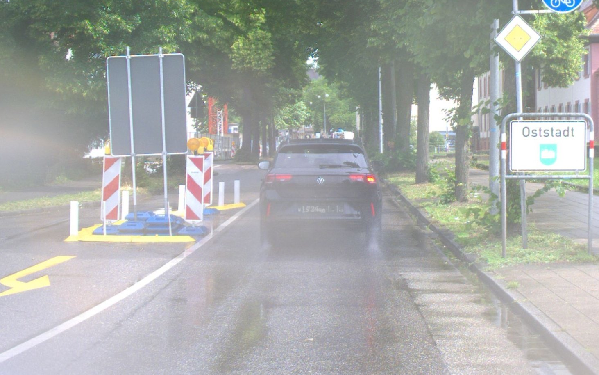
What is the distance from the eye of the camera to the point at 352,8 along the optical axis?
192 feet

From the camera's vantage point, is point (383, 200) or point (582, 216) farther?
point (582, 216)

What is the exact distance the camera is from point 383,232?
1920 centimetres

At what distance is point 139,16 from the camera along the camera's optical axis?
40170 millimetres

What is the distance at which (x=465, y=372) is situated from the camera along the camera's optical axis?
31.3 ft

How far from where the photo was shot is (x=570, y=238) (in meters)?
18.6

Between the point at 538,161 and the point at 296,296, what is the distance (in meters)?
4.50

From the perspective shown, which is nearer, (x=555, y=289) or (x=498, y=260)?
(x=555, y=289)

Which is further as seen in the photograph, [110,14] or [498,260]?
[110,14]

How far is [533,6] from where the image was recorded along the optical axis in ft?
61.2

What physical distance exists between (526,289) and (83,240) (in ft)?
30.1

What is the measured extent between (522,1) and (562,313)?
697cm

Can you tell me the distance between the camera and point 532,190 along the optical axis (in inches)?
733

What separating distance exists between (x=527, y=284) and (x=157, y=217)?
1018 cm

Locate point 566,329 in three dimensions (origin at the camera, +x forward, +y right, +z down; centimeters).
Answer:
(1110, 212, 111)

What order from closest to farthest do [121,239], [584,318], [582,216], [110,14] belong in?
[584,318] < [121,239] < [582,216] < [110,14]

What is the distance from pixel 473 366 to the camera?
9.73 metres

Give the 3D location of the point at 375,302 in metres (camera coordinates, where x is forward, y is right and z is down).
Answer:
(19.25, 1.04, 1.57)

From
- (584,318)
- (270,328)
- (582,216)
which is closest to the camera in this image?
(584,318)

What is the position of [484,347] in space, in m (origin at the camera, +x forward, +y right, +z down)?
(10.65, 1.40, 1.21)

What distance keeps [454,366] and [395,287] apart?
7.09 m

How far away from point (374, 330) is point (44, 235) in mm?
6288

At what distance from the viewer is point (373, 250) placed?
63.4 ft
